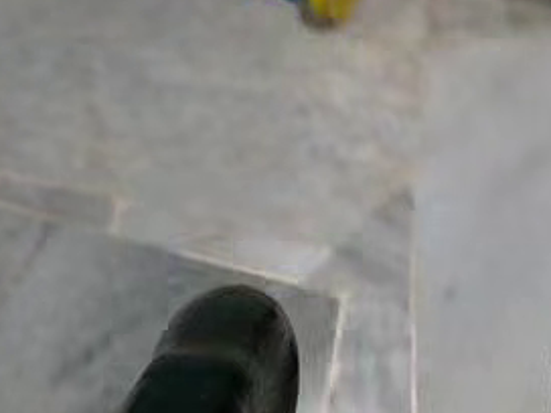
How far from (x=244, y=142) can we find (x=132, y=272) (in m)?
0.14

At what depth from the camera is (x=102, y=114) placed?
0.72 metres

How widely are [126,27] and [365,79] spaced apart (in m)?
0.21

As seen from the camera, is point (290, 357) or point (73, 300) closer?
point (290, 357)

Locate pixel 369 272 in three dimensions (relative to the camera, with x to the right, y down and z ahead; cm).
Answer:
(8.0, 5.5, 68.3)

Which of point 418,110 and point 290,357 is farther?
point 418,110

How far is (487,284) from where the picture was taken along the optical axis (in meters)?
0.68

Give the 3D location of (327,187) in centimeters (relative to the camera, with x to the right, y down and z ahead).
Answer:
(4.6, -1.6, 70.5)

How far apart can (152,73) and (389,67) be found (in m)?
0.21

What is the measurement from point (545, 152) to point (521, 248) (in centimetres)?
9.3

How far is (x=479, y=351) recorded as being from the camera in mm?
664

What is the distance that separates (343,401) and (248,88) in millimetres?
281

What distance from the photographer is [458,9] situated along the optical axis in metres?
0.76

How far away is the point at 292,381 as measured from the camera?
99mm

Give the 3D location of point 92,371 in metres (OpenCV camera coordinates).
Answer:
(-0.140, 0.129, 0.653)

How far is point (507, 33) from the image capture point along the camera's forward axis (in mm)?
756

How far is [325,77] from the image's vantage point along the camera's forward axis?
73.6cm

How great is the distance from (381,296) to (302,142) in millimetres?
149

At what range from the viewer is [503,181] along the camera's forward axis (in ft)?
2.34

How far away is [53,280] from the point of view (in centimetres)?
67.5

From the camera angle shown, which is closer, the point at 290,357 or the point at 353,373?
the point at 290,357
